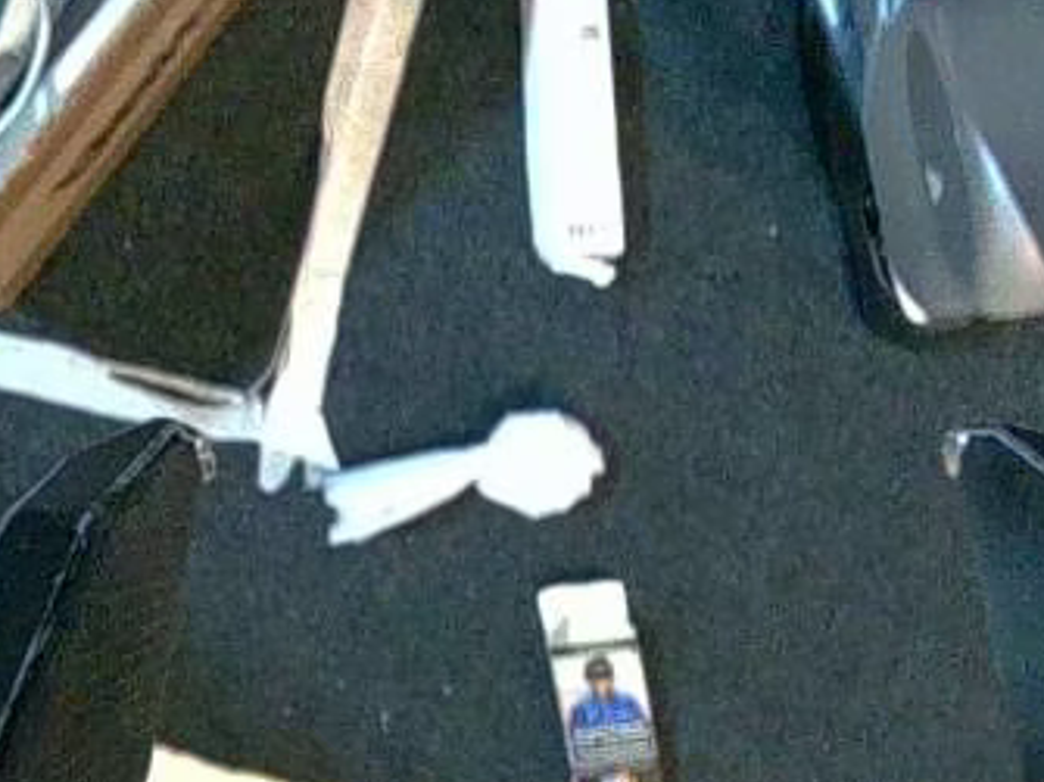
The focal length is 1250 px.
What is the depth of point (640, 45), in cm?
59.4
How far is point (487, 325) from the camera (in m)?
0.628
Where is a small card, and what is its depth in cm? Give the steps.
Pixel: (590, 634)
Edges: (559, 700), (647, 683)
Size in pixels = sqrt((647 - 559)^2 + (700 - 683)^2) = 90 px
Physical size ≈ 4.7 cm
Depth = focal length * physical size / size in pixels = 1250 * 4.7 / 90 = 65.3 cm
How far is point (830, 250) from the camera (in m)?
0.612
